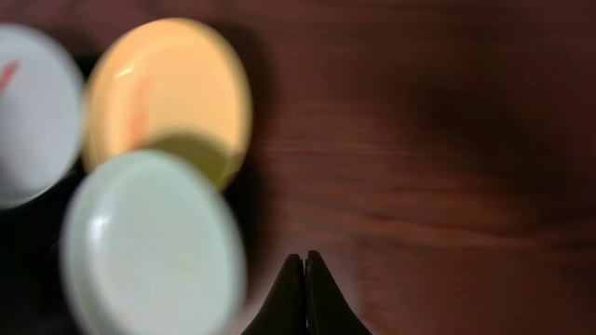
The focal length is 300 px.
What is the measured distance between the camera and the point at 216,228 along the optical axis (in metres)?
0.27

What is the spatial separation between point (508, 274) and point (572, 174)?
0.10 m

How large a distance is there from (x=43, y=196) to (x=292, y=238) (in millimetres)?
281

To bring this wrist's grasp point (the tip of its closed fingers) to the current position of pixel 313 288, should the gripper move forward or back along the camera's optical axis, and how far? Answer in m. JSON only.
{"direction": "back", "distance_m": 0.025}

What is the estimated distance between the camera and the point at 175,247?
0.28m

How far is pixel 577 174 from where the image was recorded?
24.1 cm

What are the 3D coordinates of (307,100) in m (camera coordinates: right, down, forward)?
(0.012, -0.063, 0.293)

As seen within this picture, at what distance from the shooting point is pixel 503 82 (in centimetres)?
26.2

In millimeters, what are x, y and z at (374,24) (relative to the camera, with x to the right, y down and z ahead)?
(77, -138, 292)

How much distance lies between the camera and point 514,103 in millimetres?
258

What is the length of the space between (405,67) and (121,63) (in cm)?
27.8

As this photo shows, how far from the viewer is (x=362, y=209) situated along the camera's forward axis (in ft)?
0.88

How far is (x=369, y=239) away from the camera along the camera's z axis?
0.26 m

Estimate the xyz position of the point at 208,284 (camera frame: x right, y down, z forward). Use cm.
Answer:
(-7.9, 10.7, 27.2)

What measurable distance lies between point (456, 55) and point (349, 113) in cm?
11.0

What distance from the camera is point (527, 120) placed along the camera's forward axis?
0.832ft

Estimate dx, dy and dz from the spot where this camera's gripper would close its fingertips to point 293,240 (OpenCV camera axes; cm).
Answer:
(-0.1, 3.3, 18.0)

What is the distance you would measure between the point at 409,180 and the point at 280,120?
0.430 ft

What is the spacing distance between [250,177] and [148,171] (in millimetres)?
97

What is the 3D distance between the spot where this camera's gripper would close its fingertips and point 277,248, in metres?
0.19

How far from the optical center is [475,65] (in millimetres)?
269

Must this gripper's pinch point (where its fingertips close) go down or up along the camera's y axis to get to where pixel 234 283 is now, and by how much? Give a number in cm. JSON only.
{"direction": "down", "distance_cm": 6.9}
